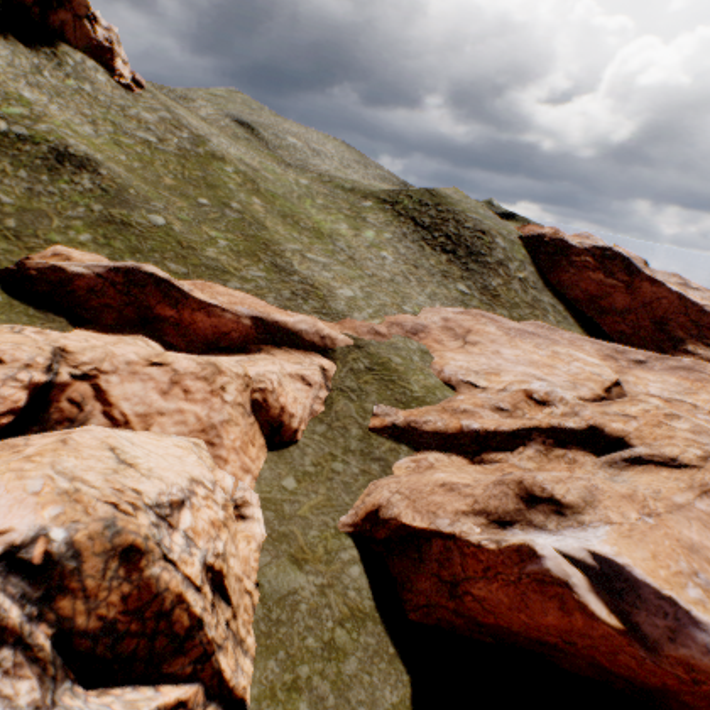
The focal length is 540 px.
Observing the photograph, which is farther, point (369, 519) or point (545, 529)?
point (369, 519)

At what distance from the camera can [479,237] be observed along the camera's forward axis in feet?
184

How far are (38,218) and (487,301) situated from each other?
36.1m

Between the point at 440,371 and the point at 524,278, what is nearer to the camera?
the point at 440,371

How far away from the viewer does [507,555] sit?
703 inches

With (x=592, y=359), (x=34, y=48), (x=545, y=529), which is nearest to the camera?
(x=545, y=529)

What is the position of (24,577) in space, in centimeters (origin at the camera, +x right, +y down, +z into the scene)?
(-723, 486, 1115)

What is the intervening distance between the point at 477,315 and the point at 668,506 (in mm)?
23670

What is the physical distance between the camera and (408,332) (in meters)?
37.7

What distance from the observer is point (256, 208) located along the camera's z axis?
45656 mm

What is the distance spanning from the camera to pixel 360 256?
1855 inches

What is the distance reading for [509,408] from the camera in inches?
1193

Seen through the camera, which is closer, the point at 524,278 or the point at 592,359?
the point at 592,359

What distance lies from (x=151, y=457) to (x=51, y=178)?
28.0m

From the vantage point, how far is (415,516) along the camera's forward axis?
69.8 ft

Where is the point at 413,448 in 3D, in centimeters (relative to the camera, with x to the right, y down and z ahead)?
(297, 489, 2784)

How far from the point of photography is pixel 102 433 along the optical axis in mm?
16385

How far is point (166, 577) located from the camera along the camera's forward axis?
43.7 ft

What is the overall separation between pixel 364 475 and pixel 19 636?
1659 cm

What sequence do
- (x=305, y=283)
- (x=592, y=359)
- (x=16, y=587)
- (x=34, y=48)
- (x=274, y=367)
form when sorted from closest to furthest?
(x=16, y=587) → (x=274, y=367) → (x=305, y=283) → (x=592, y=359) → (x=34, y=48)

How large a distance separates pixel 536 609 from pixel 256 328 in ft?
62.5

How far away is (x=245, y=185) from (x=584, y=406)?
34455mm

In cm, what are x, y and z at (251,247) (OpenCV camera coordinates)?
(-766, -775, 3972)
